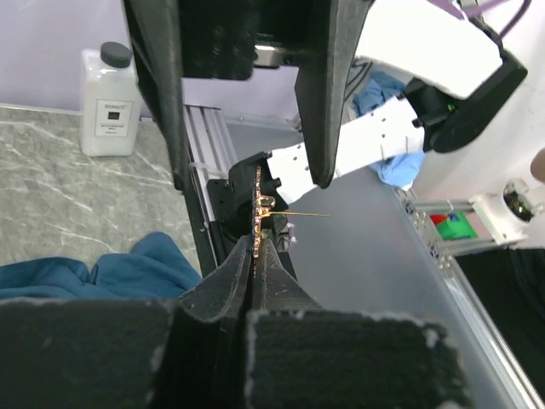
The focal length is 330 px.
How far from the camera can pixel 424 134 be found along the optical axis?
1.276ft

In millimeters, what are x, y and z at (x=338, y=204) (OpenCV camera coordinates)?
(142, -4, 706)

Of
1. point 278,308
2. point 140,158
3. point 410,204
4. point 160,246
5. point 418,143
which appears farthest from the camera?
point 410,204

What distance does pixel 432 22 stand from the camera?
27.5 cm

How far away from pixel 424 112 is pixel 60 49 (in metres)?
0.527

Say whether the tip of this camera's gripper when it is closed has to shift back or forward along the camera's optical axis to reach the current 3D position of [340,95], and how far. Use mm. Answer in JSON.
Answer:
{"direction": "back", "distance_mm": 19}

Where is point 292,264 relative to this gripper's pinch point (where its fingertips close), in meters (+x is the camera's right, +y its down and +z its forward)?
(0.042, 0.080, 0.417)

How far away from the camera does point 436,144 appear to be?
393 mm

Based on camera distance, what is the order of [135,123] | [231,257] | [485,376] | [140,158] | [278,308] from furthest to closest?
1. [485,376]
2. [140,158]
3. [135,123]
4. [231,257]
5. [278,308]

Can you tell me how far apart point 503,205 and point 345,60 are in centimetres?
94.9

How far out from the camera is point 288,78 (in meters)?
0.707

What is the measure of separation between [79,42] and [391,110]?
46.7cm

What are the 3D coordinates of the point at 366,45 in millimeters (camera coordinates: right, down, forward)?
(78, -133, 272)

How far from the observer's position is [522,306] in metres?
0.854

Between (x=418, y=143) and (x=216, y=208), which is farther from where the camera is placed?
(x=216, y=208)

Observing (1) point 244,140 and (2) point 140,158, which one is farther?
(1) point 244,140

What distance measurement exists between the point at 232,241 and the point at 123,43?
35.8cm

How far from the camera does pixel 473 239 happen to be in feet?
2.759

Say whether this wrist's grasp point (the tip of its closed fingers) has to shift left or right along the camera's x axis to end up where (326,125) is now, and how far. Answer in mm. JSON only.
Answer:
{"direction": "right", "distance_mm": 28}

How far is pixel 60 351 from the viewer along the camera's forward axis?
0.031 m

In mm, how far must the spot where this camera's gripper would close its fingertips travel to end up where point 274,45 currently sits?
107

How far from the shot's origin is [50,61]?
1.664ft

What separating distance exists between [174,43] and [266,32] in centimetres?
7.4

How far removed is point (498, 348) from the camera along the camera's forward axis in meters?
0.676

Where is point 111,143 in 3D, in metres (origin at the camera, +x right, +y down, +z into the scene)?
(-0.245, -0.096, 0.506)

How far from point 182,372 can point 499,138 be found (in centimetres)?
174.5

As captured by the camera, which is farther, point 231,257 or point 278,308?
point 231,257
